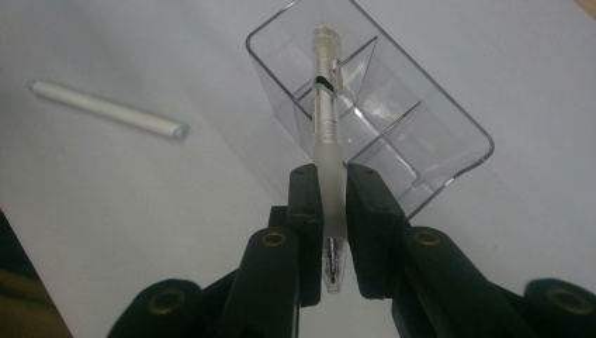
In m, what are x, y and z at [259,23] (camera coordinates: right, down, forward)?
(-0.034, -0.134, 0.277)

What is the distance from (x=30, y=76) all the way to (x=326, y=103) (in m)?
0.309

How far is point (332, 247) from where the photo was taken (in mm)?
89

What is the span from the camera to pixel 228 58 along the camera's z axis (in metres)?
0.272

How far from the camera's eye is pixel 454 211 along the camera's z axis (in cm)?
24.1

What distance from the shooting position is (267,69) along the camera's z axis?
16.0 centimetres

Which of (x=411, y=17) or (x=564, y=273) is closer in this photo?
(x=564, y=273)

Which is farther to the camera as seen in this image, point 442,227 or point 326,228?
point 442,227

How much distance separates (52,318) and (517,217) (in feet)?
1.358

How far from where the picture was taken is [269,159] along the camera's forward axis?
0.255m

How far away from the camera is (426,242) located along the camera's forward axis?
6.9 centimetres

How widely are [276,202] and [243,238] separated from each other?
0.039 m

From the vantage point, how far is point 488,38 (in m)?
0.265

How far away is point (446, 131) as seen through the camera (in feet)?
0.557

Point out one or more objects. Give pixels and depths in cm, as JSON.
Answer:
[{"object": "box", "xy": [461, 127], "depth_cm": 15.7}, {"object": "pen", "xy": [324, 106], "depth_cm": 11.2}]

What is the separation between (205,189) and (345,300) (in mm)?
141

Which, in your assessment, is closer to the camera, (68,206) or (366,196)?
(366,196)

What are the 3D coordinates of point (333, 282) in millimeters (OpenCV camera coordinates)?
(11, 32, 88)
